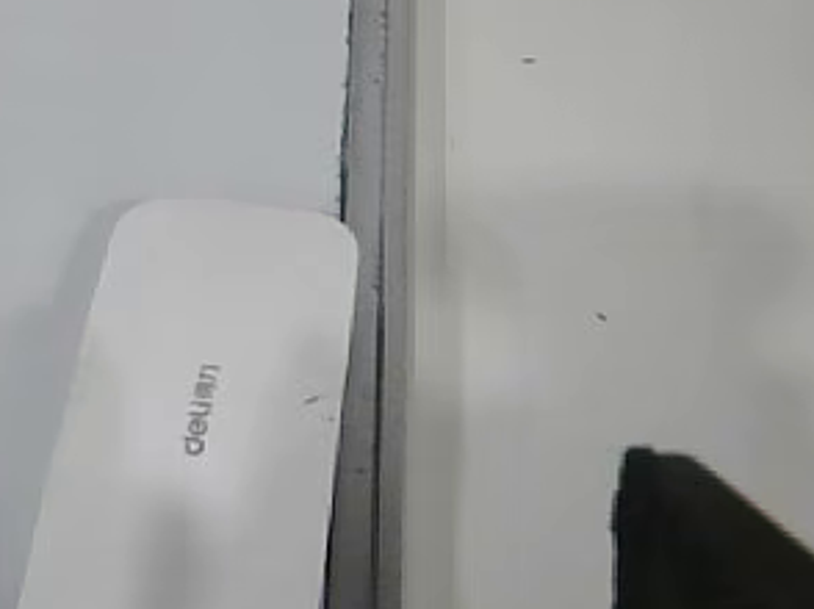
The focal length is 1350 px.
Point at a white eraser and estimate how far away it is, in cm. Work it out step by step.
Pixel: (195, 469)
Endpoints: (52, 454), (329, 492)
Span in pixels = √((329 − 52)² + (492 − 454)²) = 280 px
True span ≈ 6.4 cm
Depth = focal length × true span / span in pixels = 1350 × 6.4 / 280 = 30.9 cm
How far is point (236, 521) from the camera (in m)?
0.30
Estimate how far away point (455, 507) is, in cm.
32.8
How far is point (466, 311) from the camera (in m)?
0.35
